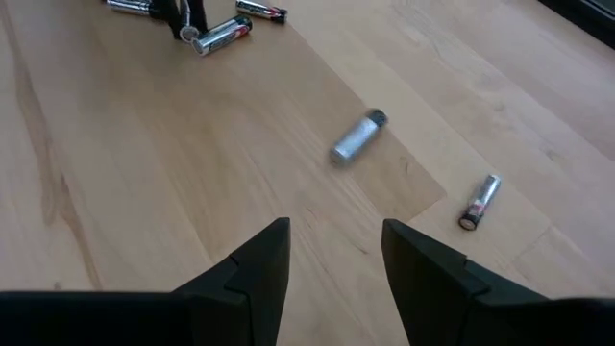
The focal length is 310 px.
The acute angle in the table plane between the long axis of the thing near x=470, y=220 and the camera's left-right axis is 48 deg.
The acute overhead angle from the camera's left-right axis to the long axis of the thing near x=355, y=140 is 51 deg.
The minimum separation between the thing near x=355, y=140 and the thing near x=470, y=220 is 7.3 cm.
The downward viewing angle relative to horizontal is 57 deg.
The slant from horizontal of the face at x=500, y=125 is 0 deg.
